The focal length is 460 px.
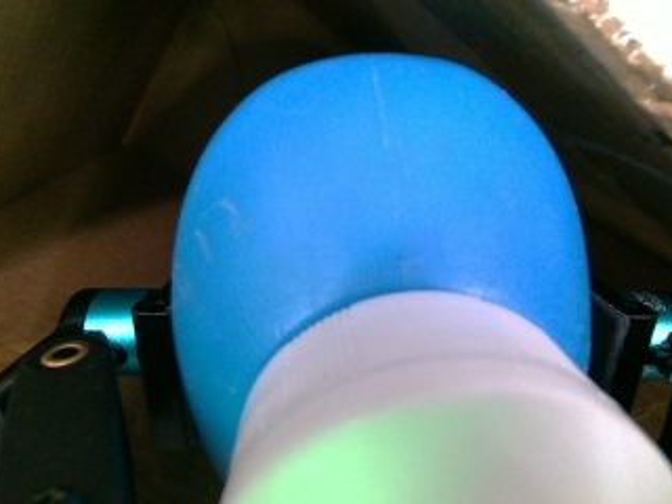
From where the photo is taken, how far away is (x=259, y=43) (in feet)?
0.626

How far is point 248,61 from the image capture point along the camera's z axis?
0.193 m

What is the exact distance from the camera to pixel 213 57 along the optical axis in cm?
19.2

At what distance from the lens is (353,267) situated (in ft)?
0.250

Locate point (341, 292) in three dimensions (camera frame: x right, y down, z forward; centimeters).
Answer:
(0.1, 0.7, 7.6)

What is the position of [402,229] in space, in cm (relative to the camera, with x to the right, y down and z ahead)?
(1.1, -0.4, 7.7)

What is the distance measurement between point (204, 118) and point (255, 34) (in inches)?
1.64

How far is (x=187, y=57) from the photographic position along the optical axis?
191 mm

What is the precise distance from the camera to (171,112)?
0.199 meters

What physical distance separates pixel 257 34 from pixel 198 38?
0.080 feet

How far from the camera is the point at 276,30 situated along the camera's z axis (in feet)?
0.621

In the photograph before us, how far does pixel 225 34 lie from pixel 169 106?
1.54 inches

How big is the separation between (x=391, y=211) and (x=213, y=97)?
0.148m

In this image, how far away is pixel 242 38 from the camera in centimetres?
19.0
